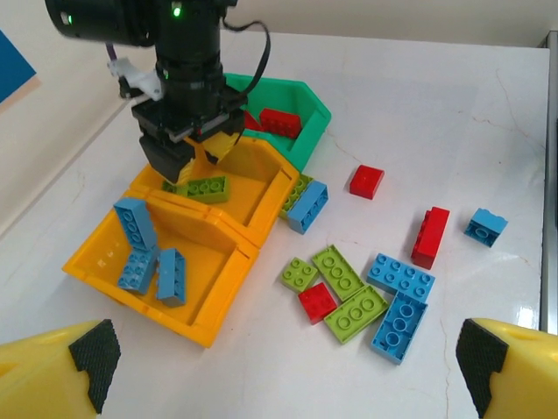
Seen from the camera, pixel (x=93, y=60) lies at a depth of 63 cm.
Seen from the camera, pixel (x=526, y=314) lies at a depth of 34 cm.
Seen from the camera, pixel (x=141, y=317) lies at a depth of 41 cm.
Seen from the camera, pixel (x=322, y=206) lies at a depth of 46 cm.
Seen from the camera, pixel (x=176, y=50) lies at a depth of 28 cm.
